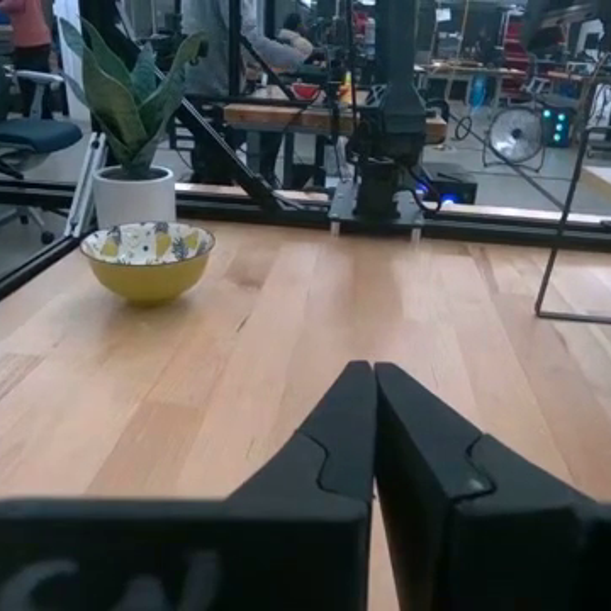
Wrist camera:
How wide is the patterned bowl near (145, 279) from the gripper's point of view?
I'd estimate 10.3 cm.
The potted plant or the red bowl near (302, 90): which one is nearer the camera?
The potted plant sits closer.
depth from camera for the patterned bowl near (145, 279)
That's 50.3 cm.
In three-dimensional space, how far apart are the white pot near (129, 201) and the patterned bowl near (145, 279)?
I get 18.7 cm.
what is distance of the white pot to the camera
The white pot sits about 64.8 cm away.
